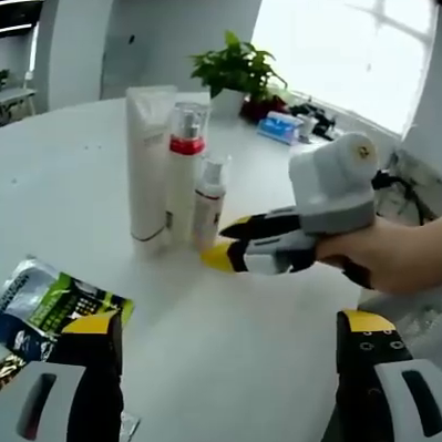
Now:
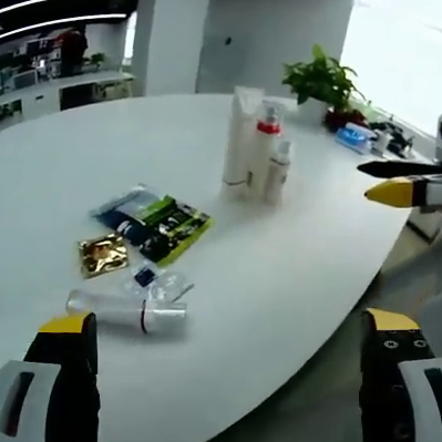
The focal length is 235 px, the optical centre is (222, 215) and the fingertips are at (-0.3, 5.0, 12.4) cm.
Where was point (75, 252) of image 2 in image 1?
out of view
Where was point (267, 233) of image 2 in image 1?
[204, 297]
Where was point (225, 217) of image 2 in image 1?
[146, 292]
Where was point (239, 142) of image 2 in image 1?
[147, 175]
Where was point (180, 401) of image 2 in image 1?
out of view
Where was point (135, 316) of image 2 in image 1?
out of view
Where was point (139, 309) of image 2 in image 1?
out of view
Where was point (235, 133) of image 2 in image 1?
[138, 161]
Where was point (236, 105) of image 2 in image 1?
[132, 115]
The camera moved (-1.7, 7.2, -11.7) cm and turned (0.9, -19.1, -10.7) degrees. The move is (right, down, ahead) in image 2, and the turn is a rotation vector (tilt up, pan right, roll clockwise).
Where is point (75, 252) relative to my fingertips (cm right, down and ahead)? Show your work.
Same point in image 1: out of view, so can't triangulate
Estimated depth ≈ 26.1 cm
Right of the camera ≈ -19.3 cm
Down from the camera ≈ 4.8 cm
Offset = (right, down, depth) - fingertips = (-19.3, 4.8, 26.1) - (-0.3, 5.0, 12.4) = (-19.0, -0.2, 13.7) cm
Is that point where the fingertips would close? no
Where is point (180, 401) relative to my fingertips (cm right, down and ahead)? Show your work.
Same point in image 1: out of view, so can't triangulate
Estimated depth ≈ 15.3 cm
Right of the camera ≈ -3.7 cm
Down from the camera ≈ 16.0 cm
Offset = (right, down, depth) - fingertips = (-3.7, 16.0, 15.3) - (-0.3, 5.0, 12.4) = (-3.4, 11.0, 2.9) cm
Is that point where the fingertips would close? no
